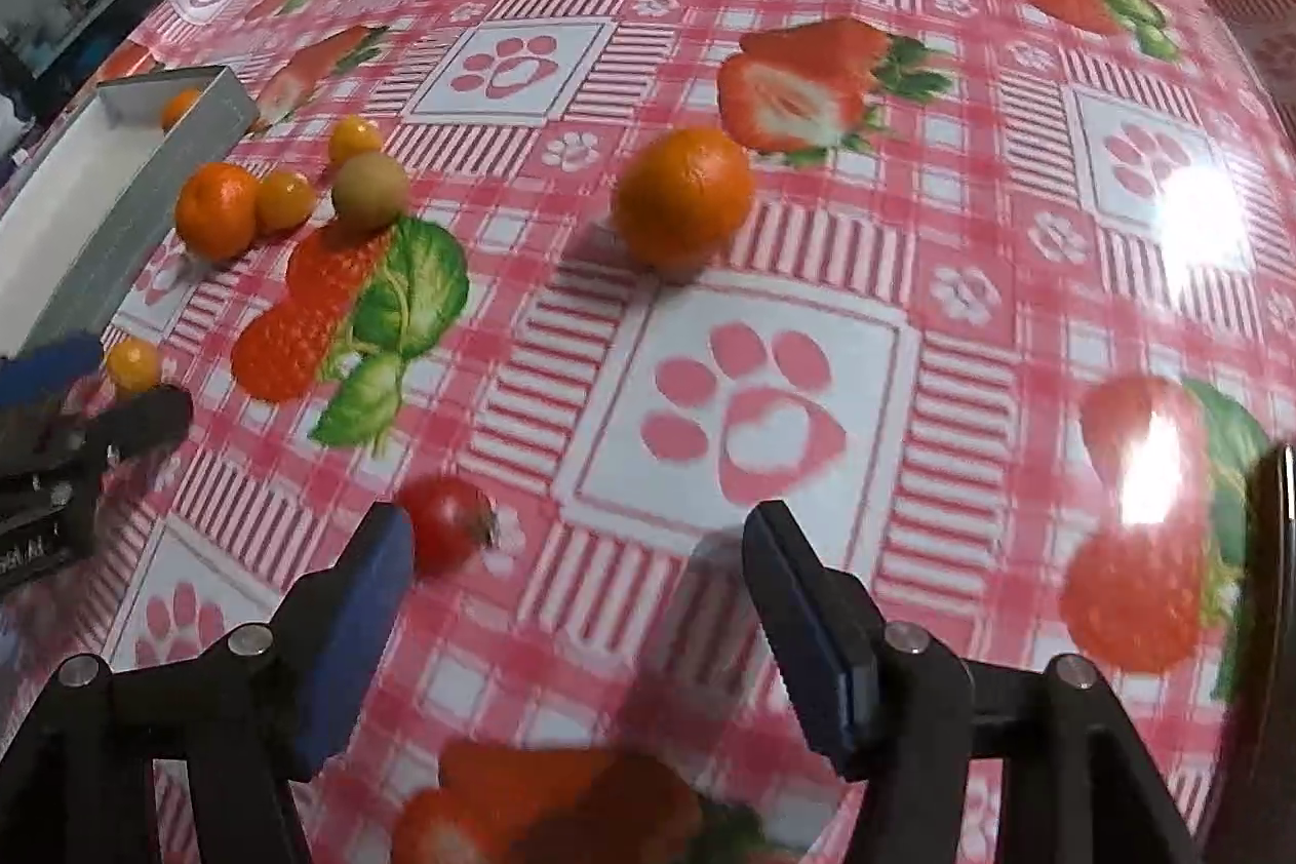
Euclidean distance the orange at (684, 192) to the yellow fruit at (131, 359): 7.8 in
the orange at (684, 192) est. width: 1.2 in
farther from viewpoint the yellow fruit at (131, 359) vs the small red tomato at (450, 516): The yellow fruit
